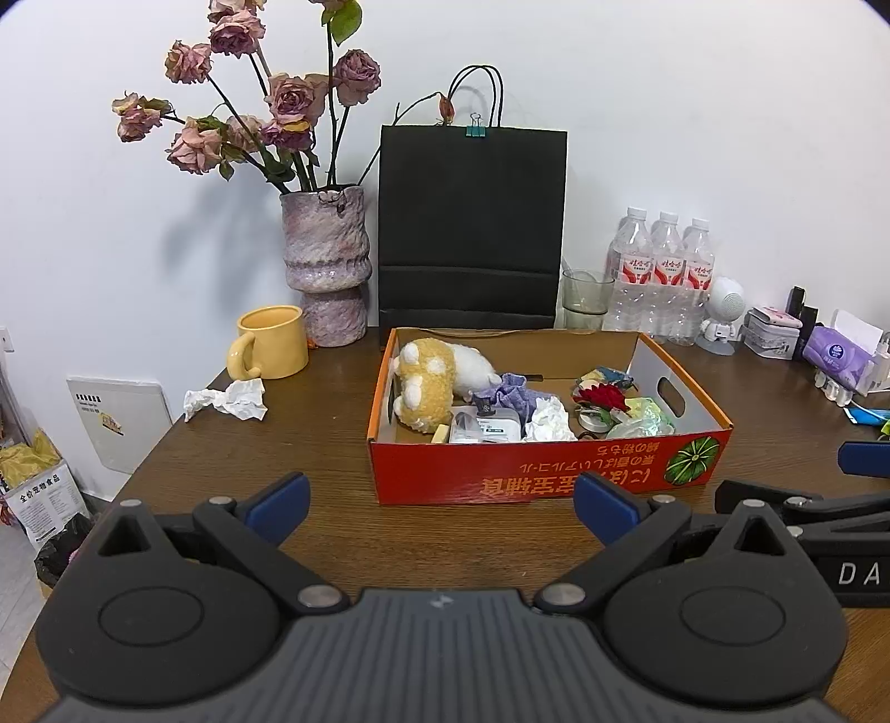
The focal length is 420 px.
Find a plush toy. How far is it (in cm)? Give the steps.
Pixel: (424, 365)
Edge pixels: (423, 339), (425, 433)
Size in the image = √((425 - 423)² + (433 - 339)²) = 94 px
Real size ≈ 9.8 cm
Distance from the camera = focal length × real size / size in the image = 420 × 9.8 / 94 = 43.8 cm
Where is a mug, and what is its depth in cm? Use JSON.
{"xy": [270, 347], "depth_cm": 51.9}
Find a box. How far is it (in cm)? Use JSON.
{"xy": [415, 470], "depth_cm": 32.2}
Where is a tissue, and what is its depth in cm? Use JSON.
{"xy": [242, 397], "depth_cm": 46.9}
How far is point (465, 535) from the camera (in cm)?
31.8
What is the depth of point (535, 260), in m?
0.548
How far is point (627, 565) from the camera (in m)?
0.066
